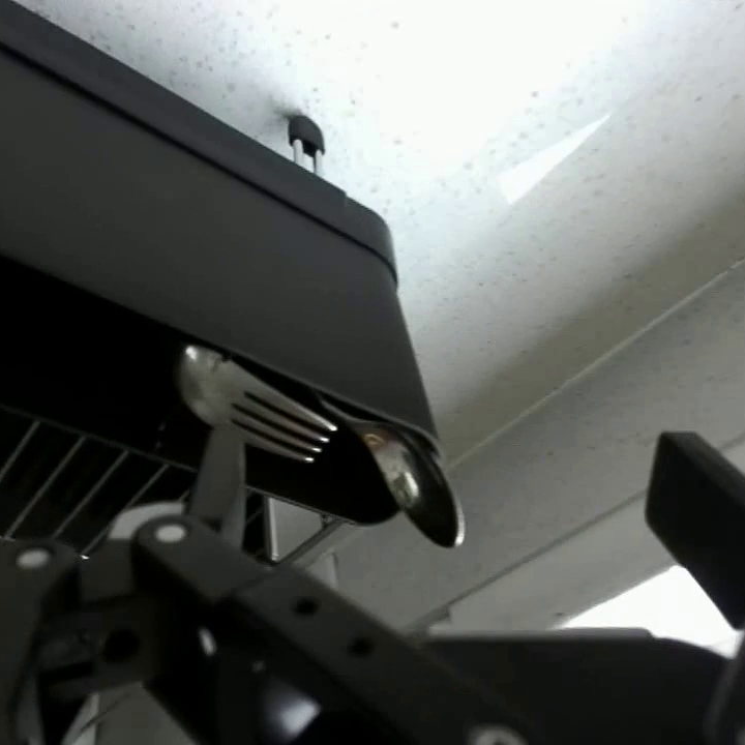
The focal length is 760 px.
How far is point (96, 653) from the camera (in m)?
0.11
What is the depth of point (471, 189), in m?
0.42
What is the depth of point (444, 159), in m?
0.41
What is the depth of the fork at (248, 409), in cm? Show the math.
Physical span ≈ 5.5 cm
Edge pixels: (178, 366), (320, 454)
Apparent span = sqrt((320 - 178)^2 + (454 - 366)^2) = 167 px
Distance = focal length * physical span / apparent span = 760 * 5.5 / 167 = 25.0 cm
